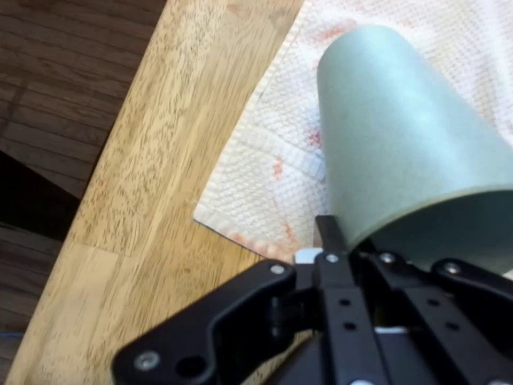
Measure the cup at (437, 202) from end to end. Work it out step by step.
Physical size: about 12.7 cm
Endpoints: (318, 82), (506, 272)
Size in the image = sqrt((506 - 318)^2 + (272 - 82)^2) = 267 px
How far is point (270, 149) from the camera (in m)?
0.258
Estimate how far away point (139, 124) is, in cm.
25.7
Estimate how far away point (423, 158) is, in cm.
13.1
